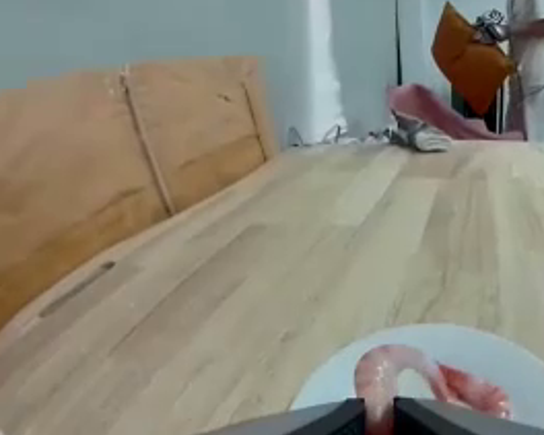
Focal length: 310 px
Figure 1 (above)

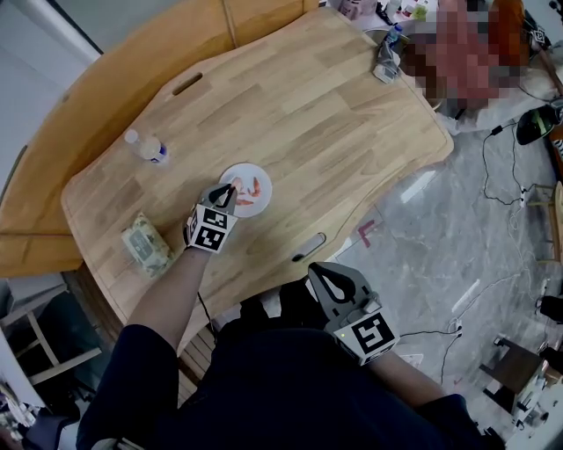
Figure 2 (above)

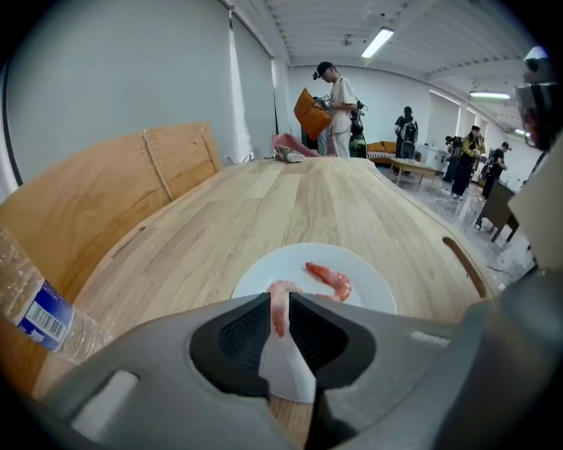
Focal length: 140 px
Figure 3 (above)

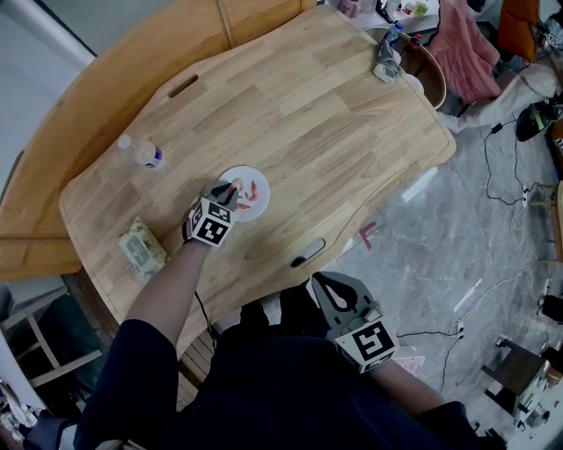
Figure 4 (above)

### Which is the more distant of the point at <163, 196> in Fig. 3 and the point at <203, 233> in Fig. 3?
The point at <163, 196> in Fig. 3

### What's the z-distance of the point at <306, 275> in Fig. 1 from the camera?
291 mm

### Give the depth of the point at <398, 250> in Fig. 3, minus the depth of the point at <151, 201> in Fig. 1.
-429 mm

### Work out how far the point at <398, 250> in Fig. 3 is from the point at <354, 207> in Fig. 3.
119 mm

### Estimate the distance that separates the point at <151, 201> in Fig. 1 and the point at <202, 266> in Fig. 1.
273 mm

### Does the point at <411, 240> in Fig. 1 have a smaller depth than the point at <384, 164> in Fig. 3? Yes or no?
Yes

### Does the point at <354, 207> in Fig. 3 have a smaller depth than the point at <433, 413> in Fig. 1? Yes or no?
No

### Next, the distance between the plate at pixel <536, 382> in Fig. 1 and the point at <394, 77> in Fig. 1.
3412 mm

